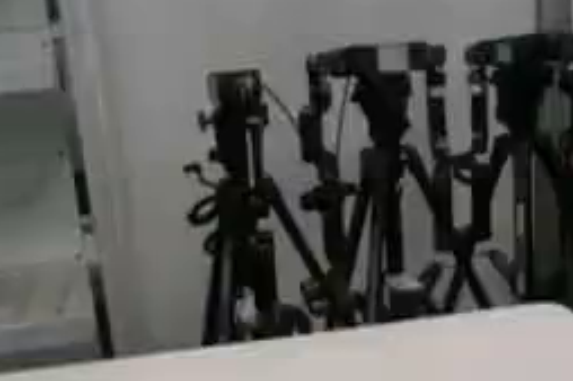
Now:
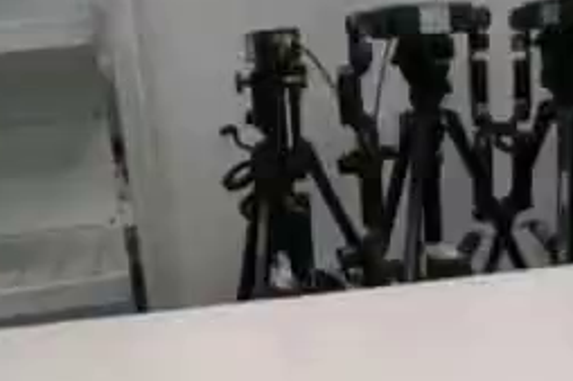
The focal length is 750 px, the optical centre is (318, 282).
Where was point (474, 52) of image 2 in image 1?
[432, 89]
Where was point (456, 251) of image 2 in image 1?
[418, 282]
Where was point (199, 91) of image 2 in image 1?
[163, 127]
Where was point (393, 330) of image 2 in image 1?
[355, 372]
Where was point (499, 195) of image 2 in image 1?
[459, 224]
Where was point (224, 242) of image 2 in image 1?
[188, 279]
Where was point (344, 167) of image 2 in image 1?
[306, 203]
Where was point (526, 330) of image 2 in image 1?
[482, 370]
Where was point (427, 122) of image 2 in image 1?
[387, 158]
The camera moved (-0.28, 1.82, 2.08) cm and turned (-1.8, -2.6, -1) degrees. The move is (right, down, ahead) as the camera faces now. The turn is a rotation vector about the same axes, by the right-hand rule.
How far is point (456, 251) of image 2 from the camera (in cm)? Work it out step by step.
Match in image 1: (418, 282)
Lens distortion: small
Without the rotation = (418, 282) rotated by (1.8, 2.6, 1) degrees = (453, 260)
Disparity in y = 260 - 251 = 9 px, too small to triangulate
Estimated depth ≈ 138.5 cm
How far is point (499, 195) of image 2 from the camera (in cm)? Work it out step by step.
Match in image 1: (459, 224)
Lens distortion: small
Without the rotation = (459, 224) rotated by (1.8, 2.6, 1) degrees = (496, 202)
Disparity in y = 202 - 195 = 7 px, too small to triangulate
Estimated depth ≈ 147.6 cm
